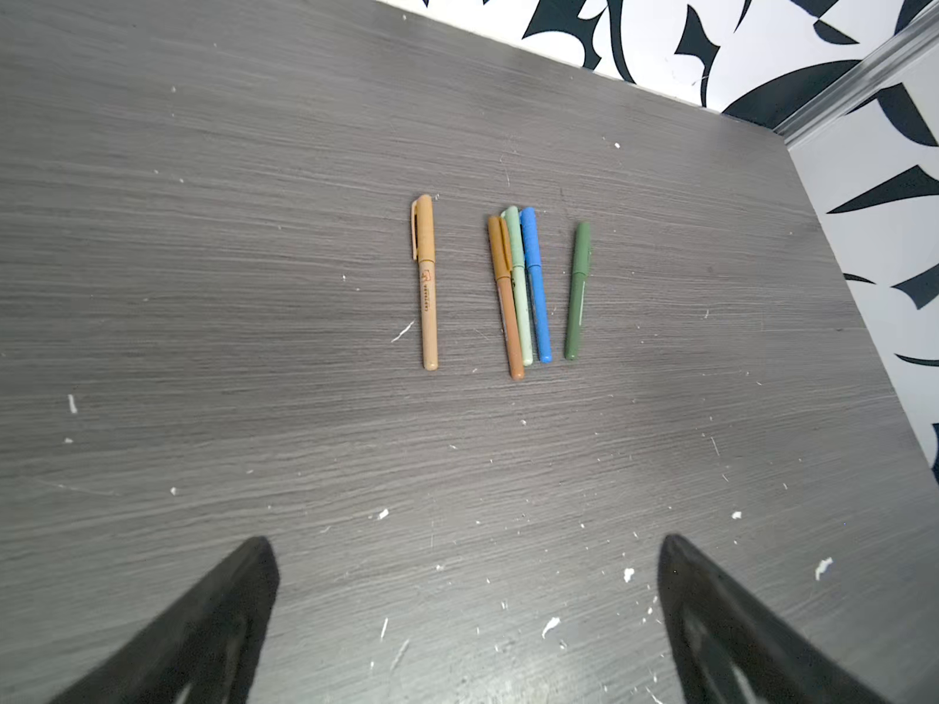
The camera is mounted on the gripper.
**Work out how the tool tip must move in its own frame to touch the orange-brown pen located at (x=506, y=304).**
right 0.041 m, then down 0.036 m, then forward 0.241 m

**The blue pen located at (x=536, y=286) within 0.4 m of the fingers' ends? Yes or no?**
yes

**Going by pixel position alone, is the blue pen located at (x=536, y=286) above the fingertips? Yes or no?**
yes

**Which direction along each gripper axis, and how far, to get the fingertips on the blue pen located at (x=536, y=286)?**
right 0.070 m, then down 0.030 m, then forward 0.263 m

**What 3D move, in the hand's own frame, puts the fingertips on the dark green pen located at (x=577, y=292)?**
right 0.111 m, then down 0.040 m, then forward 0.275 m

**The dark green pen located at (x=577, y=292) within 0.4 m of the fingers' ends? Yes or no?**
yes

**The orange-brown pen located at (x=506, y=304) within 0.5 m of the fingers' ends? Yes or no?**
yes

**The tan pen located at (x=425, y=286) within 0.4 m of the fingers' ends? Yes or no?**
yes

